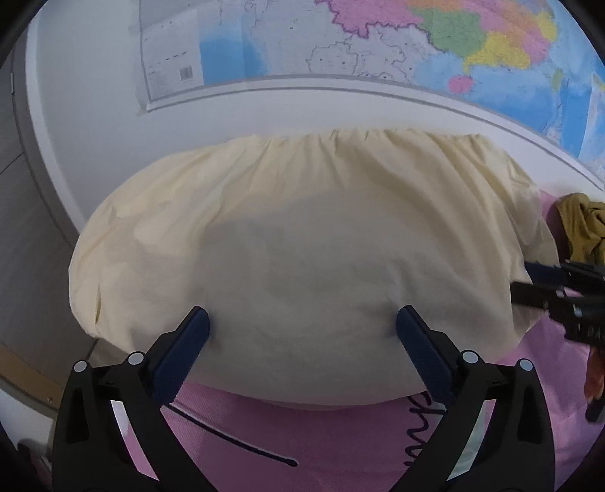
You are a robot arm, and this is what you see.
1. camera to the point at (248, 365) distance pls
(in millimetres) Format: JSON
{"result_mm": 99}
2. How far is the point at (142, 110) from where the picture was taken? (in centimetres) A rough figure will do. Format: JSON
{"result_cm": 34}
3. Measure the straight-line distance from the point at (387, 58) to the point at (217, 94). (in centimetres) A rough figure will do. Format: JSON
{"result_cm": 26}
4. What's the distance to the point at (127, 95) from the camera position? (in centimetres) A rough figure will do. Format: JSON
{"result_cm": 32}
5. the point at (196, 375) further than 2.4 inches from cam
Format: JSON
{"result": true}
